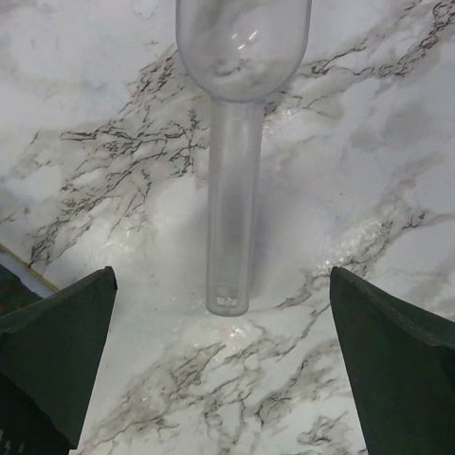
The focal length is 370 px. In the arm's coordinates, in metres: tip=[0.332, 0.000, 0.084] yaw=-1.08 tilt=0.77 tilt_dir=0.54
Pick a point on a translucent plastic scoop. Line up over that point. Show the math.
Translucent plastic scoop: at (242, 46)
Spot straight below the gripper: (232, 251)
Offset right in the image ≈ 0.008 m
Offset up in the image ≈ 0.113 m
Image right, in the arm's axes = (cos(yaw), sin(yaw)) = (cos(-1.08), sin(-1.08)) = (0.471, -0.882)
Image up, in the arm's axes = (-sin(yaw), cos(yaw)) = (0.882, 0.471)
Move = offset right × image right + offset up × image up = 0.008 × (0.471, -0.882) + 0.113 × (0.882, 0.471) = (0.103, 0.046) m
Target = tip + move = (0.332, 0.000) + (0.103, 0.046) = (0.435, 0.046) m
Distance to move = √(0.103² + 0.046²) = 0.113 m
Lined up already (within 0.02 m)? 0.113 ≥ 0.02, so no
